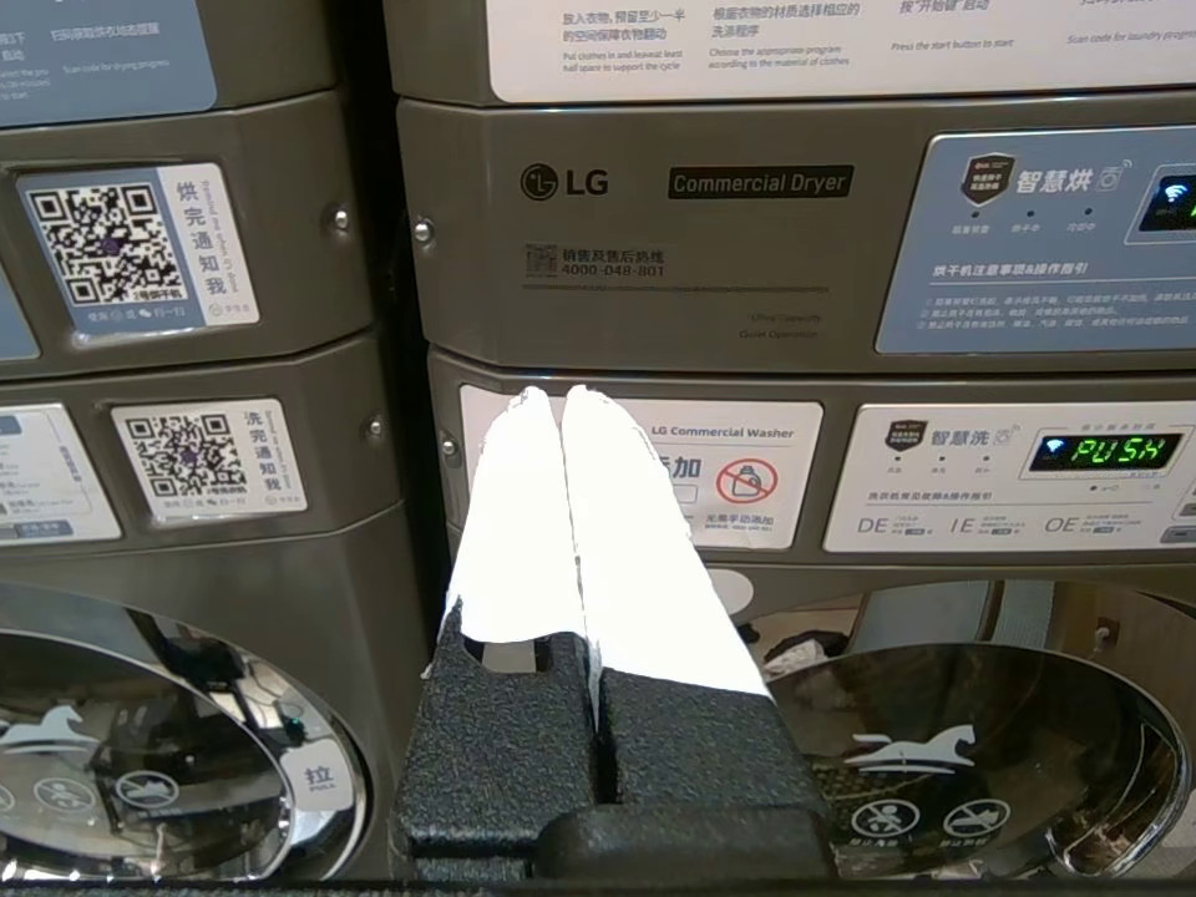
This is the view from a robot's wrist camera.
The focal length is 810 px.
Input: Measured side to side, is the QR sticker at pixel 109,241 larger than 0.03m? Return JSON.
Output: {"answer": true}
Input: Estimate how far from the lens the green display reading PUSH at pixel 1111,450 is. [metres] Return JSON.
Output: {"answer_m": 0.442}
